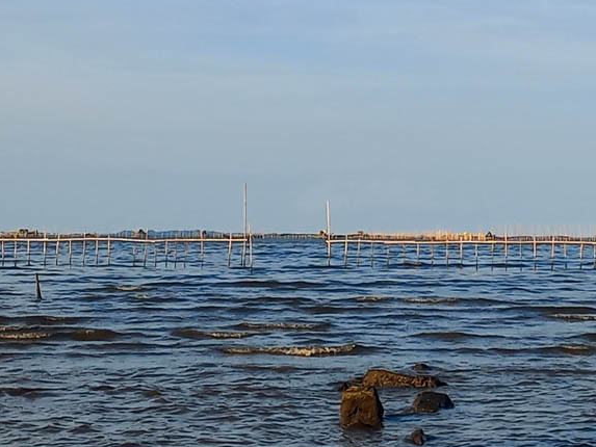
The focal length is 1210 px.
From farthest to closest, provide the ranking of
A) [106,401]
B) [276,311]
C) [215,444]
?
[276,311]
[106,401]
[215,444]

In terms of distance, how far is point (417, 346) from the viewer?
41890 mm

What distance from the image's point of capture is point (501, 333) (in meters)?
45.8

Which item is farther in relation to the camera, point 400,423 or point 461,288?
point 461,288

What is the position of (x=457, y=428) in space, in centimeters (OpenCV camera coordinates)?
(342, 442, 2581)

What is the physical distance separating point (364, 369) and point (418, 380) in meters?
4.53

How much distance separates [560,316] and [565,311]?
218 centimetres

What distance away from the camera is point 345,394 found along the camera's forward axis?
2629cm

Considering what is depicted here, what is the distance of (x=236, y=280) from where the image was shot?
74.7 meters

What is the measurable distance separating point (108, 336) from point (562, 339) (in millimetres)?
16453

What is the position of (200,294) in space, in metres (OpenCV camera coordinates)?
(-5.12, 3.75, 63.66)

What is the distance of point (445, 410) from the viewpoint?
92.4 feet

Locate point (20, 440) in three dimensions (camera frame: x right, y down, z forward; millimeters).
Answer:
(-5675, 4440, 24950)

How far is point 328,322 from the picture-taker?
5002 centimetres

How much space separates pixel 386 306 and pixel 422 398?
2914 cm

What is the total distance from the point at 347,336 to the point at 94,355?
1035 cm

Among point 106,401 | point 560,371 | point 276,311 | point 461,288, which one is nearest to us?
point 106,401

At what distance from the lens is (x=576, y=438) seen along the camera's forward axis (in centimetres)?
2480

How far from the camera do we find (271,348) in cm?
4051

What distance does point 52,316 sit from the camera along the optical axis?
5070 centimetres

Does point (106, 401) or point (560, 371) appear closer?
point (106, 401)

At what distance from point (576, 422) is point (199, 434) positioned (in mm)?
8363

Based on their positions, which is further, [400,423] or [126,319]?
[126,319]
